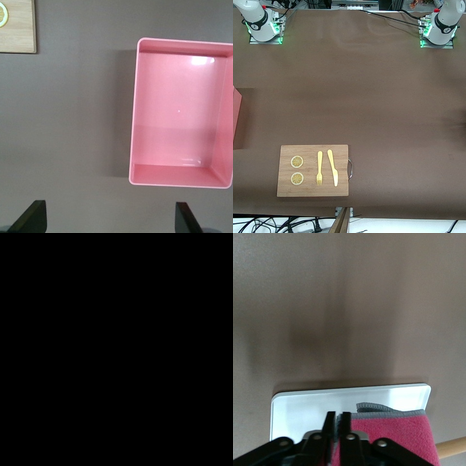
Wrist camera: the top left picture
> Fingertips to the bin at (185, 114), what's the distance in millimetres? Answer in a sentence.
Distance is 448 mm.
